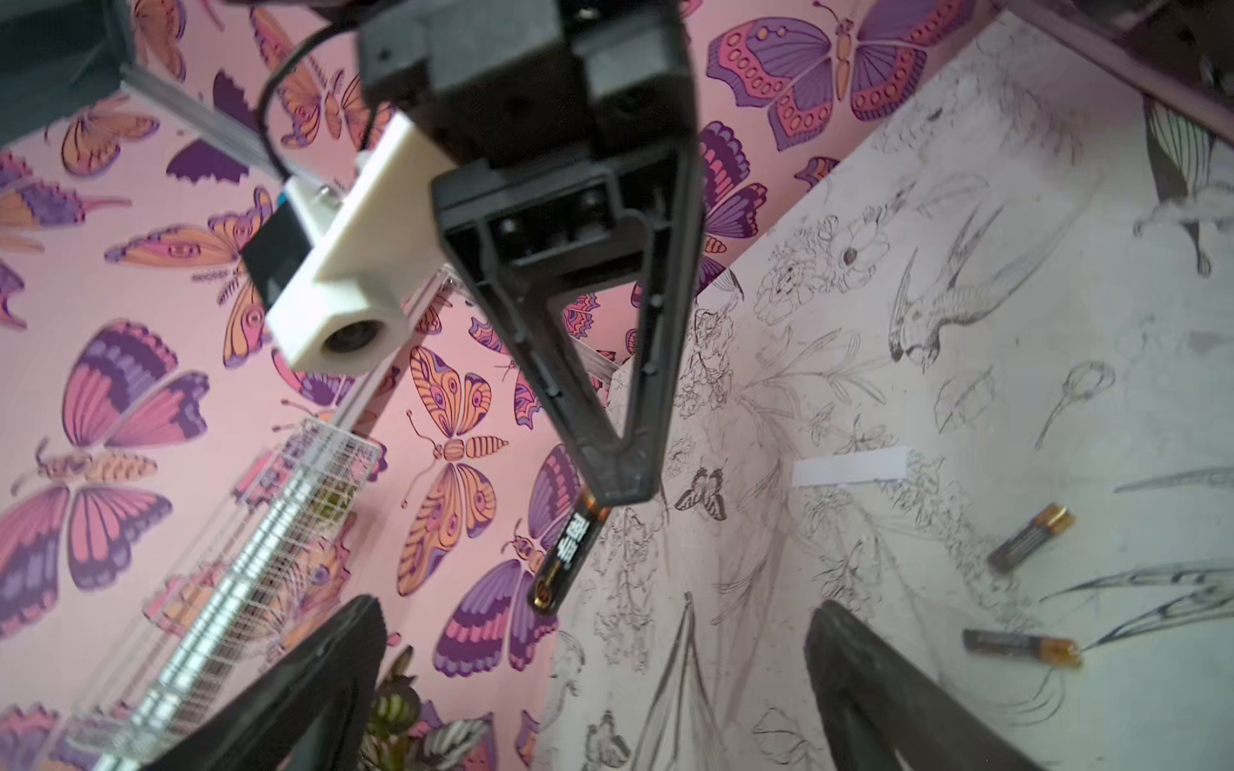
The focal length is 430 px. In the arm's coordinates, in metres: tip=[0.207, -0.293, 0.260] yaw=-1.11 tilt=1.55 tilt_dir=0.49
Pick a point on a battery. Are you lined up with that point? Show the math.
Battery: pixel (569, 554)
Where the gripper would land if it went straight down: below the image
Gap right in the image ≈ -0.006 m
Gap up in the image ≈ 0.019 m
Image right, in the arm's axes = (cos(yaw), sin(yaw)) = (cos(-1.11), sin(-1.11)) = (0.445, -0.896)
Image up, in the arm's axes = (-sin(yaw), cos(yaw)) = (0.896, 0.445)
Move = gap right · image right + gap up · image up = -0.006 · (0.445, -0.896) + 0.019 · (0.896, 0.445) = (0.014, 0.014) m
Goal = tip + move = (0.207, -0.293) + (0.014, 0.014) = (0.221, -0.279) m
Distance to move = √(0.014² + 0.014²) = 0.01980 m
Lined up (within 0.02 m)? 0.01980 < 0.02, so yes
